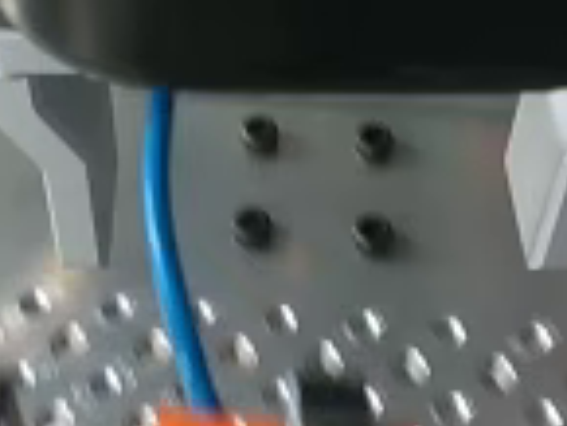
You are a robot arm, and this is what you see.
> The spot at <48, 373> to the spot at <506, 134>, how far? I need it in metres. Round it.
0.14
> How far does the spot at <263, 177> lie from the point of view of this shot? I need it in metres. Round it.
0.31
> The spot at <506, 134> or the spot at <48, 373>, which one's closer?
spot at <48, 373>
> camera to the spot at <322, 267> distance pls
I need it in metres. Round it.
0.29
